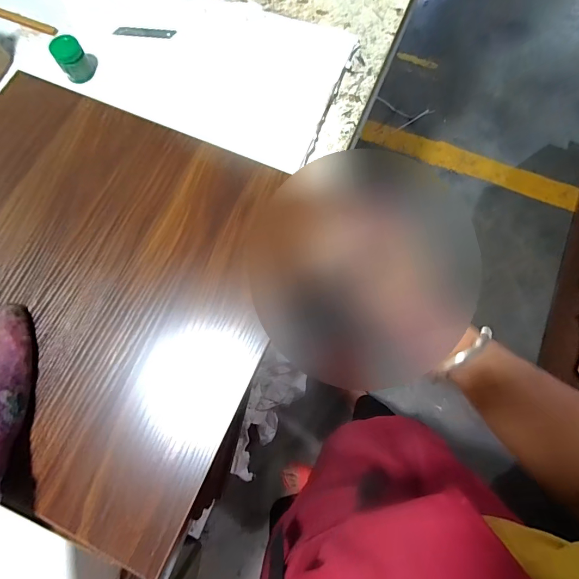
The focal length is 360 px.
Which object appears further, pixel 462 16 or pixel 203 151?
pixel 462 16

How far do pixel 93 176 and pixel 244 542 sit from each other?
1308 millimetres

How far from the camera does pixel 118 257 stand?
32.9 centimetres

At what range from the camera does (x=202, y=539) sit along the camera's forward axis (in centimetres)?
122.6

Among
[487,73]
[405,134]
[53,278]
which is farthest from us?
[487,73]

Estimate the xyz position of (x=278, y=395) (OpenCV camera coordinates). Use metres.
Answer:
(-0.029, 0.276, 0.934)

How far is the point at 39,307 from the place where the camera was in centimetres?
31.7

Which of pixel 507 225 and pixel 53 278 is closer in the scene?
pixel 53 278

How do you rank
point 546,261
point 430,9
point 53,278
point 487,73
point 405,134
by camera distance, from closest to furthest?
point 53,278 < point 546,261 < point 405,134 < point 487,73 < point 430,9

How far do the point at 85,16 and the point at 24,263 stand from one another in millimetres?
482

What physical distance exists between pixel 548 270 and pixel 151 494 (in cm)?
157.4

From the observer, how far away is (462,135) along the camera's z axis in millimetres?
1636

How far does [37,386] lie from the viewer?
300mm

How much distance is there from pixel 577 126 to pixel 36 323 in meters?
2.102

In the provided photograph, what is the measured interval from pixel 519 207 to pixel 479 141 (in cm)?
40.2

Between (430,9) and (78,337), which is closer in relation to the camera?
(78,337)

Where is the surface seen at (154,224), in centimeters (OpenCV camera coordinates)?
(-12.7, -6.1, 33.9)

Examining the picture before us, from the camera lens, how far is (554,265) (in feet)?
4.512

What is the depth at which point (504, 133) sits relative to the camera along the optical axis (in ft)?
5.546

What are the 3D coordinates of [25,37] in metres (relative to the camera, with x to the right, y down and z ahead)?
(-0.405, -0.387, 0.553)

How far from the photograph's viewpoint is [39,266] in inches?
12.90

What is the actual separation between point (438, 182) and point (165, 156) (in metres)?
1.376

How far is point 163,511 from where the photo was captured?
0.272 m
